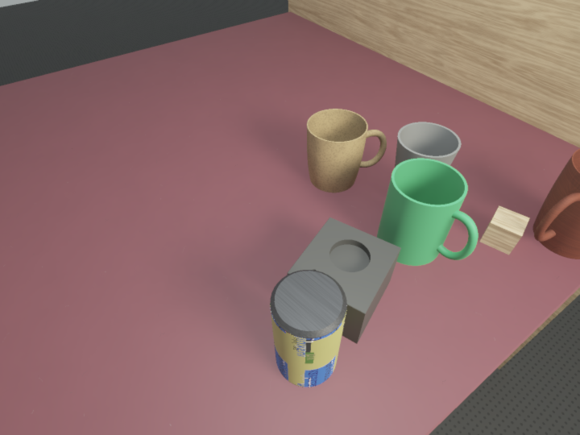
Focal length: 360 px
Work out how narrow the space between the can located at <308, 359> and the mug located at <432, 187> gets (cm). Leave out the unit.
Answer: 14.4
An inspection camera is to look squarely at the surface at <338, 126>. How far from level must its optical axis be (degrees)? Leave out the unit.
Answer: 1
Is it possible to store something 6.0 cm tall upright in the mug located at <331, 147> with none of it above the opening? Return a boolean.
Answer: True
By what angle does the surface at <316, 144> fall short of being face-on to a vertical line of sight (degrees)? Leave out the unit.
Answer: 89
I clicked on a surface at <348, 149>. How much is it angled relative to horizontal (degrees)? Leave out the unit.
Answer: 89
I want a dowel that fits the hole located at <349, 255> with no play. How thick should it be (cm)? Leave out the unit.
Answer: 4.6
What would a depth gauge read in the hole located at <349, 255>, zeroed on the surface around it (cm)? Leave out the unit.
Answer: 0.9
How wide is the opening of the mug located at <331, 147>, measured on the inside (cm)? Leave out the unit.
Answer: 8.5
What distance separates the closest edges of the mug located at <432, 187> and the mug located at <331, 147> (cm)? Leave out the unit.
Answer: 7.9
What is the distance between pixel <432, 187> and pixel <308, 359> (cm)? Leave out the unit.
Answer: 28.6
